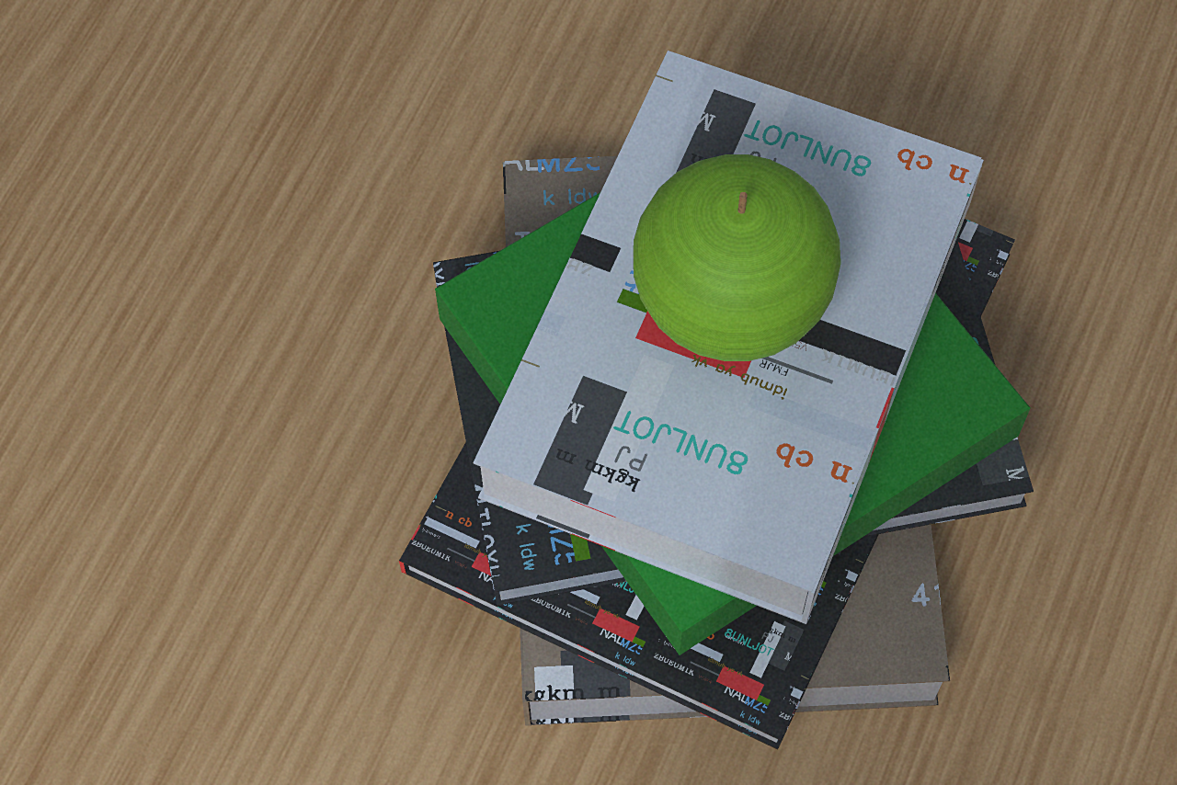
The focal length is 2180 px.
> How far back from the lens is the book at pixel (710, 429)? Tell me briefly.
It's roughly 76.5 cm from the lens.
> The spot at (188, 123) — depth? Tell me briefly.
96.2 cm from the camera.
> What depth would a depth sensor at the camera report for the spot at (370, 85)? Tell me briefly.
Its depth is about 97.0 cm.
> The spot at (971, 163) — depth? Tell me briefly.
It's about 80.9 cm away.
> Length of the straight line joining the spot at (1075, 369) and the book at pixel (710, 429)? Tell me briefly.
They're about 21.7 cm apart.
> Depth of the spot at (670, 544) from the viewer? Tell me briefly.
75.9 cm from the camera.
